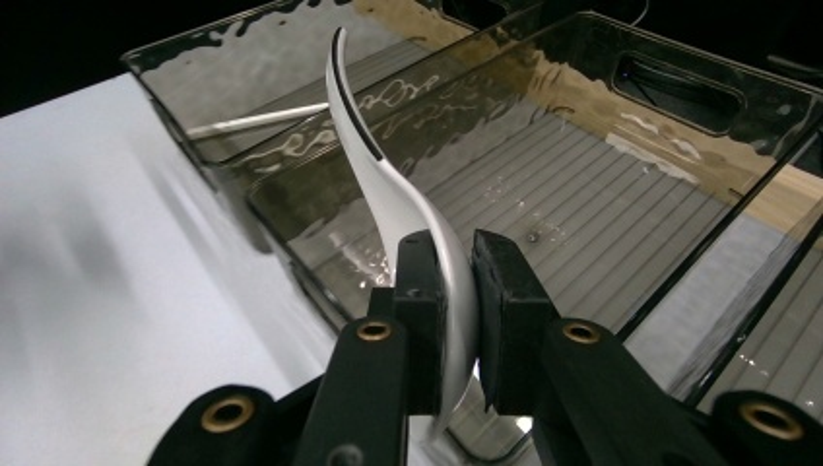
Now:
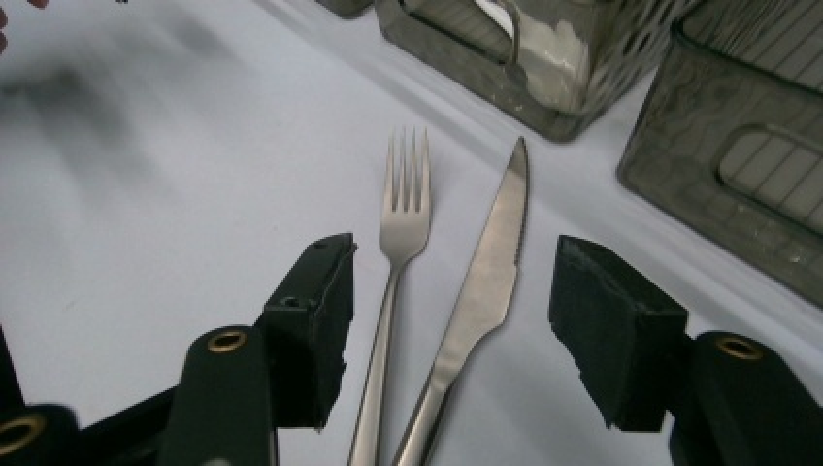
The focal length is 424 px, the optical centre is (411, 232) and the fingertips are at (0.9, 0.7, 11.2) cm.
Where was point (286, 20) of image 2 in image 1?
[199, 245]
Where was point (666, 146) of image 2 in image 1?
out of view
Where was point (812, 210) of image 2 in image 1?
out of view
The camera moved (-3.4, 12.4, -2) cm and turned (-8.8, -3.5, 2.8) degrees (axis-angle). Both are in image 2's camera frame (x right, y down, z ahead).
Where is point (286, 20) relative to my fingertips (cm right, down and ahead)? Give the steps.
In image 1: (199, 245)
Lens distortion: small
Corrected for the turn = (199, 245) rotated by (8.8, 3.5, -2.8) degrees = (229, 190)
Shift in y = 190 - 20 = 170 px
Pixels from centre = 190 - 232 = -42 px
Depth = (focal length * move down - pixels from centre * move ahead) / shift = (424 * 12.4 - (-42) * (-2)) / 170 = (5257.6 - 84) / 170 = 5173.6 / 170 = 30.4 cm
Right of the camera: about -9.1 cm
Down from the camera: about -15.3 cm
Offset = (right, down, depth) - fingertips = (-9.1, -15.3, 30.4) - (0.9, 0.7, 11.2) = (-10.0, -16.0, 19.2) cm
Between the fingers? no
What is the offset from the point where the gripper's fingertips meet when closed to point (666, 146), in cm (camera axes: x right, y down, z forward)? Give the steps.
In image 1: out of view, so can't triangulate
Depth by eye: about 16.1 cm
Right of the camera = (x - centre x) * depth / focal length = (666 - 411) * 16.1 / 424 = 9.7 cm
Down from the camera = (y - centre y) * depth / focal length = (146 - 232) * 16.1 / 424 = -3.3 cm
Offset = (right, down, depth) - fingertips = (9.7, -3.3, 16.1) - (0.9, 0.7, 11.2) = (8.8, -4.0, 4.9) cm
Between the fingers? no
